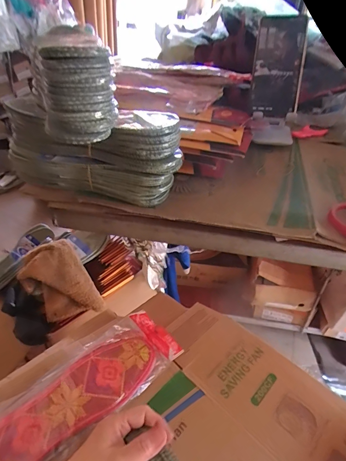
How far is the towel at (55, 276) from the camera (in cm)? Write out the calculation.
Edges: (36, 247), (75, 316)
True size: about 19.1 cm
Apparent size = sqrt((75 - 36)^2 + (316 - 247)^2) = 79 px
Focal length: about 300 px
Depth = focal length * true size / apparent size = 300 * 19.1 / 79 = 72.5 cm
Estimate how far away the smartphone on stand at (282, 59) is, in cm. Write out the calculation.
Edges: (285, 15), (271, 118)
True size: about 16.6 cm
Apparent size = sqrt((285 - 271)^2 + (118 - 15)^2) = 104 px
Depth = focal length * true size / apparent size = 300 * 16.6 / 104 = 47.9 cm
